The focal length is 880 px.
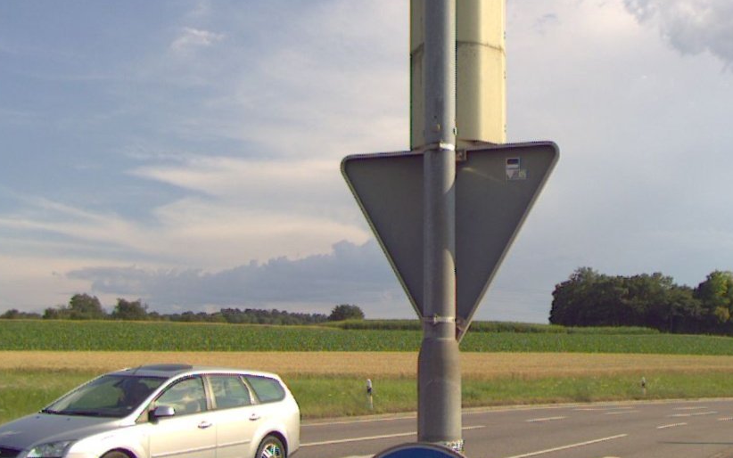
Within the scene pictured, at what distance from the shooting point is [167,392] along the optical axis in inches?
447

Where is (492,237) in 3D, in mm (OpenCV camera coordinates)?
(465, 29, 3229)

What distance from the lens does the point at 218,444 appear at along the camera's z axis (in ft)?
34.5

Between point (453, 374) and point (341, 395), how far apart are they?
25.3 metres

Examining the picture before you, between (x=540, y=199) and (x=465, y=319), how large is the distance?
1.65ft

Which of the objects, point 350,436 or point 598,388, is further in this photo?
point 598,388

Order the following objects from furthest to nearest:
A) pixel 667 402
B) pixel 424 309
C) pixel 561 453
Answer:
pixel 667 402 > pixel 561 453 > pixel 424 309

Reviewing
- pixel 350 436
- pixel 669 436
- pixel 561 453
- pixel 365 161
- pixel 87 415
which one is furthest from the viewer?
pixel 669 436

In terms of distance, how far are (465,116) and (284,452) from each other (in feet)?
29.9

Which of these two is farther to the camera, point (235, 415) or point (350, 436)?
point (350, 436)

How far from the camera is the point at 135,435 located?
9227 millimetres

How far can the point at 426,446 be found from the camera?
2.96 meters

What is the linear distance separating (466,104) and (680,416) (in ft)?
82.8

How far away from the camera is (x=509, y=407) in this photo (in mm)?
28847

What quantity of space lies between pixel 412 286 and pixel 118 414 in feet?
22.8

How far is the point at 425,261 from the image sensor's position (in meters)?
3.25

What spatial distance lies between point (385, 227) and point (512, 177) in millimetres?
514

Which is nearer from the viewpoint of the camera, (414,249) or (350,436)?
(414,249)

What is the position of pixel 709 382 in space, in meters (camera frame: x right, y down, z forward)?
(18.06, 7.68, 45.04)

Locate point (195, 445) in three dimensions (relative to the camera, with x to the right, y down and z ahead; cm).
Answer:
(-200, 244, 1013)

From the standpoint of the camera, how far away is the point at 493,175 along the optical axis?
328cm

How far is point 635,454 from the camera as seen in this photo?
14917 millimetres

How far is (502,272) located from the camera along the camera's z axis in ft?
10.9
